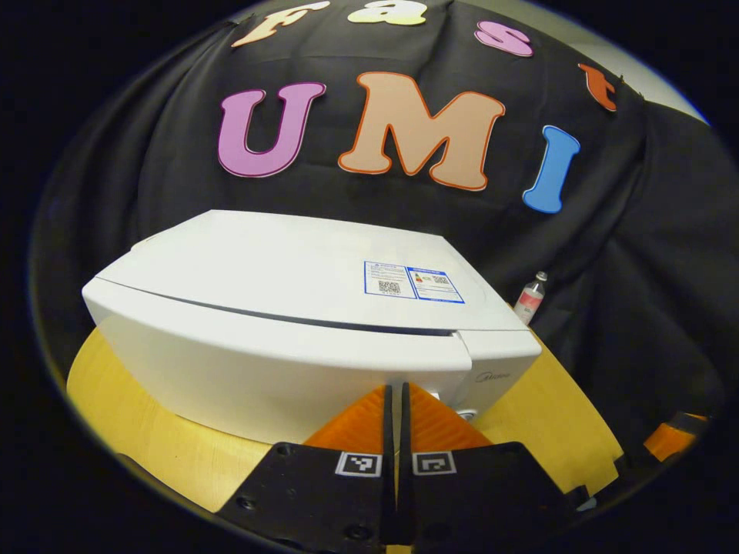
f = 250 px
Let me know the depth of the microwave oven @ (289, 277). [inches] Round it.
About 7 in.
Let me know the depth of the surface at (304, 270). [inches] Round it.
About 8 in.
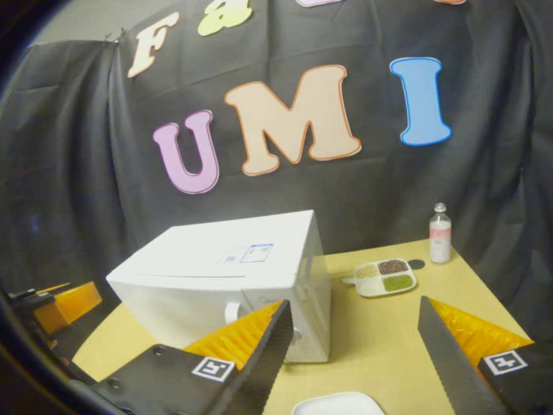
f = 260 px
Let me know the depth of the small bottle @ (439, 233). [inches] Round it.
About 21 in.
Let me know the depth of the surface at (195, 360). [inches] Round it.
About 3 in.
